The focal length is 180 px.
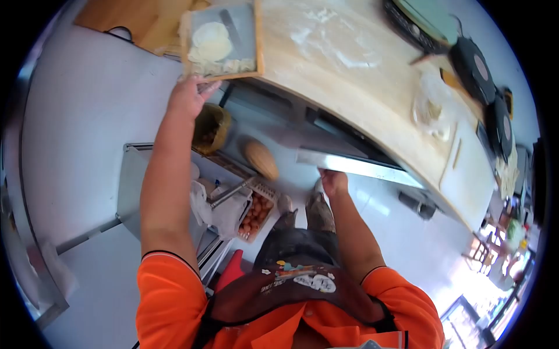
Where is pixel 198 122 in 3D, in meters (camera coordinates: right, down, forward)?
(-0.446, -0.368, 0.975)

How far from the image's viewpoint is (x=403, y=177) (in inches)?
18.65

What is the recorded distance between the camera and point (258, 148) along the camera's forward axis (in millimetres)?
1180

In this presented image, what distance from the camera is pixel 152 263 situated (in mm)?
185

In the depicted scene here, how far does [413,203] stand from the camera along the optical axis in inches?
36.93

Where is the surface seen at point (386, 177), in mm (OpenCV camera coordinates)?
(365, -18, 486)

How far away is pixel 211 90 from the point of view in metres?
0.34

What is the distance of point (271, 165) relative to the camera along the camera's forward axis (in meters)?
1.15

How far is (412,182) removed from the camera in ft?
1.54

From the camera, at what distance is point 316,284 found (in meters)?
0.24

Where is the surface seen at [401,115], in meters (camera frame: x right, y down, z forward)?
(0.337, -0.177, 0.350)

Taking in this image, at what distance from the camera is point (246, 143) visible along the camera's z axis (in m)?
1.22
